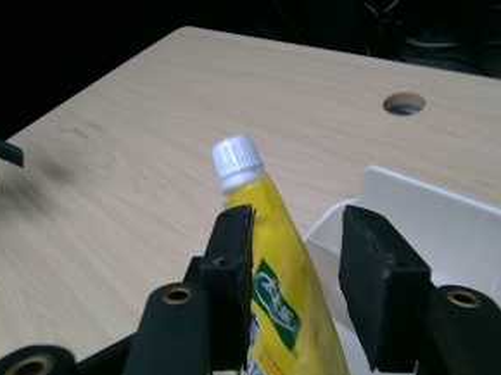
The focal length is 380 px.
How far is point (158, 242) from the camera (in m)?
0.403
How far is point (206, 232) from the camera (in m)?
0.395
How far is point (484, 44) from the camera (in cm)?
152.5
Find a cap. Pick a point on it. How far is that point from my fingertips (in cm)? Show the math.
Where the fingertips would meet: at (290, 229), depth ≈ 11.2 cm
Cap: at (239, 165), depth ≈ 15.4 cm
Forward = object depth - fingertip depth = 15.4 - 11.2 = 4.2 cm
Right of the fingertips ≈ -1.7 cm
Down from the fingertips ≈ -2.4 cm
Straight-line distance = sqrt(forward^2 + right^2 + down^2) = sqrt(4.2^2 + (-1.7)^2 + (-2.4)^2) = 5.1 cm
